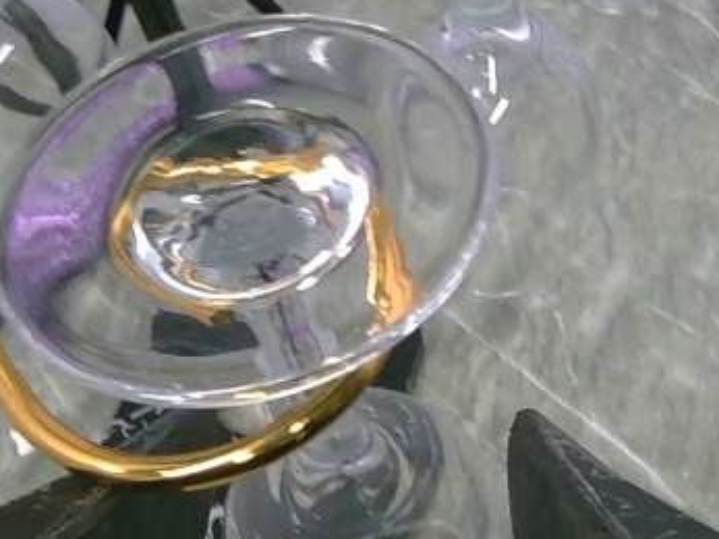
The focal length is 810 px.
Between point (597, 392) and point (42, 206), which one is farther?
point (597, 392)

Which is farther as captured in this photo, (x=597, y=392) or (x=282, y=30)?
(x=597, y=392)

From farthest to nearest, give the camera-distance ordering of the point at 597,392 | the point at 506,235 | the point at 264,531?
1. the point at 506,235
2. the point at 597,392
3. the point at 264,531

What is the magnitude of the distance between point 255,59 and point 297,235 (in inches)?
1.24

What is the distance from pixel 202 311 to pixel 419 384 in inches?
12.27

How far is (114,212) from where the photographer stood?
0.119m

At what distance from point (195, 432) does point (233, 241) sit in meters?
0.038

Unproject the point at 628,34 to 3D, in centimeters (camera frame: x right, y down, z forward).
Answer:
(18.5, -16.0, 55.9)

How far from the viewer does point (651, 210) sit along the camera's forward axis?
46.1 centimetres

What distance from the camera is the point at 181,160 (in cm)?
12.4

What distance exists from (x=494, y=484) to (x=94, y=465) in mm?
295

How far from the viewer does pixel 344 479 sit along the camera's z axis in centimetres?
36.5

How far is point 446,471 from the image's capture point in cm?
37.9

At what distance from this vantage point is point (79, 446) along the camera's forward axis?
0.348 feet

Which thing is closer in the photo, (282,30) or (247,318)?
(247,318)

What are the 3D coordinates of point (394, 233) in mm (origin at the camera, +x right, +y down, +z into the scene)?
(5, -5, 112)

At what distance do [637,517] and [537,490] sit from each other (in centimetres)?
2.7

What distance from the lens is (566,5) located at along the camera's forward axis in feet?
1.934

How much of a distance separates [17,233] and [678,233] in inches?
15.91

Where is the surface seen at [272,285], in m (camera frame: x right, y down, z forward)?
(-0.012, 0.002, 0.110)

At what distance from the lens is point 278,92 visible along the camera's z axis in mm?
128

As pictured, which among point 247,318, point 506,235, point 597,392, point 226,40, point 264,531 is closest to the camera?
point 247,318

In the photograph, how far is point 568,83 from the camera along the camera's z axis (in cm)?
53.6
